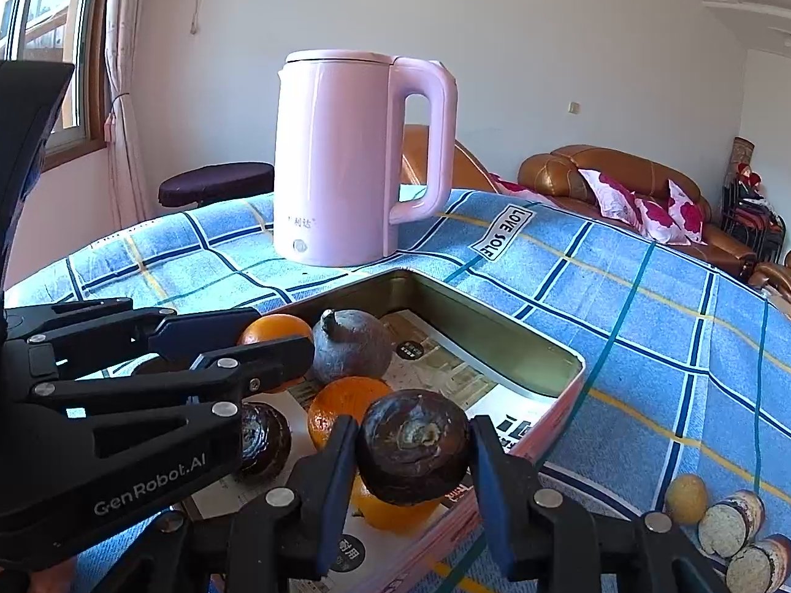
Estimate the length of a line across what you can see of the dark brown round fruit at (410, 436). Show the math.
True span ≈ 3.4 cm
Endpoints: (402, 390), (423, 501)
Span in pixels = sqrt((423 - 402)^2 + (501 - 390)^2) = 113 px
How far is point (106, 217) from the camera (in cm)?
142.8
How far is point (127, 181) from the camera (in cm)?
142.6
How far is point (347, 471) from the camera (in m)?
0.097
